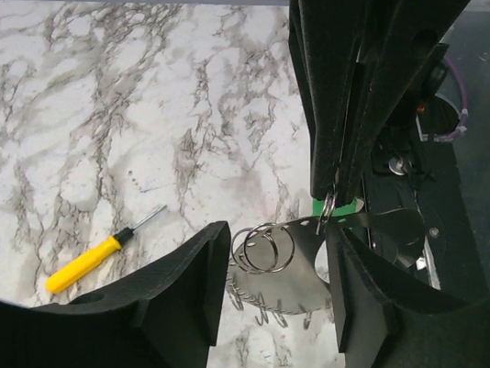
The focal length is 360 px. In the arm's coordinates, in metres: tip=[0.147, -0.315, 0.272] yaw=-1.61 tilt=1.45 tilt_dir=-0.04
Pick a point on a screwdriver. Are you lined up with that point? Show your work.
Screwdriver: pixel (94, 256)
Where the gripper would land, going straight down: (287, 344)
Gap right in the image ≈ -0.211 m
Gap up in the image ≈ 0.084 m
Image right, in the arm's axes = (cos(yaw), sin(yaw)) = (cos(-1.61), sin(-1.61)) = (-0.039, -0.999)
Image up, in the arm's axes = (-sin(yaw), cos(yaw)) = (0.999, -0.039)
Move = gap right × image right + gap up × image up = -0.211 × (-0.039, -0.999) + 0.084 × (0.999, -0.039) = (0.092, 0.208) m
New position = tip + move = (0.147, -0.315) + (0.092, 0.208) = (0.239, -0.107) m
Distance to move = √(0.092² + 0.208²) = 0.227 m
Lined up (within 0.02 m)? 0.227 ≥ 0.02, so no
